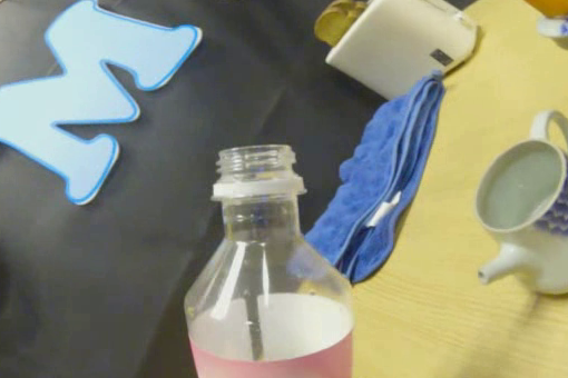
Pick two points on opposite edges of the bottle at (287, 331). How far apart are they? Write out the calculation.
Real span: about 5.2 cm
Opposite edges: (188, 331), (351, 331)
Apparent span = 351 - 188 = 163 px
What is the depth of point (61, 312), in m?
0.446
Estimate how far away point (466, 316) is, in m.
0.227
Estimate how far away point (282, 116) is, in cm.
50.3
